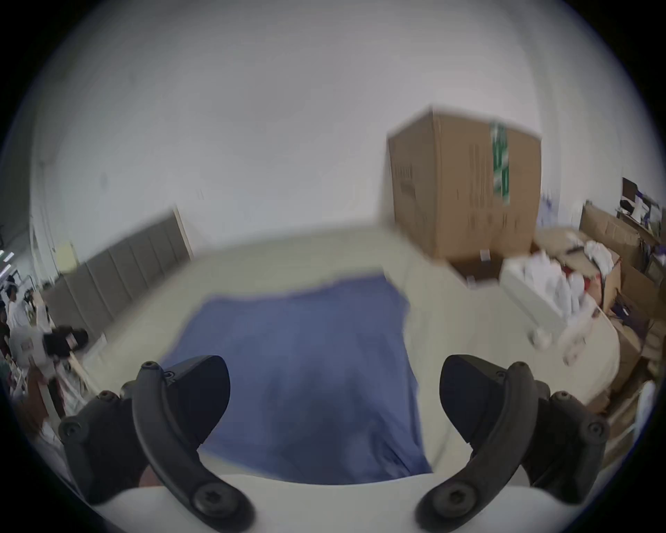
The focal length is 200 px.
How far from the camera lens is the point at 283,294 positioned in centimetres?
67.9

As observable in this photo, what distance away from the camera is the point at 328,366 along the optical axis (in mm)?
376

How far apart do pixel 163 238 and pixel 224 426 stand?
1324 mm

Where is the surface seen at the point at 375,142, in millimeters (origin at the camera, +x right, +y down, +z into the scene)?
(246, -720, 984)

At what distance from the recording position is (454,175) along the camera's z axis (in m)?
0.509

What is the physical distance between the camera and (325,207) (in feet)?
3.794

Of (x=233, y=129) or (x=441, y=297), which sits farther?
(x=233, y=129)

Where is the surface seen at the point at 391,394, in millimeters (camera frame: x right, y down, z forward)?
(104, 227, 294)

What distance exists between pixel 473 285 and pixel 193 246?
1698 millimetres

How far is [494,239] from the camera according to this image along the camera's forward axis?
58.2 centimetres

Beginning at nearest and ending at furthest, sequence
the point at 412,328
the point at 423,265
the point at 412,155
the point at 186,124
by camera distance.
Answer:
the point at 412,328, the point at 412,155, the point at 423,265, the point at 186,124

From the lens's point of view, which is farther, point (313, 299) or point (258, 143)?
point (258, 143)

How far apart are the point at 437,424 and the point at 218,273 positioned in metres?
1.146

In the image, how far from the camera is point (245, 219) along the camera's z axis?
118.2cm

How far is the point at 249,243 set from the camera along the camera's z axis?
1.276m

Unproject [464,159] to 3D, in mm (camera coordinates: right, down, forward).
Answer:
(426, -346, 482)

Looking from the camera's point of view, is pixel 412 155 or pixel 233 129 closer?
pixel 412 155

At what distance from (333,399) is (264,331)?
0.933ft

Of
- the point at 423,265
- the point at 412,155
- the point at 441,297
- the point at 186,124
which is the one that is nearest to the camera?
the point at 441,297

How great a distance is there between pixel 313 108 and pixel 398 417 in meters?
1.346

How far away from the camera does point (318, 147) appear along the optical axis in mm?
1005

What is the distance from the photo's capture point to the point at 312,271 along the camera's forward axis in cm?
83.4

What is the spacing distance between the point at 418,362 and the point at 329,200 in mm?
1008
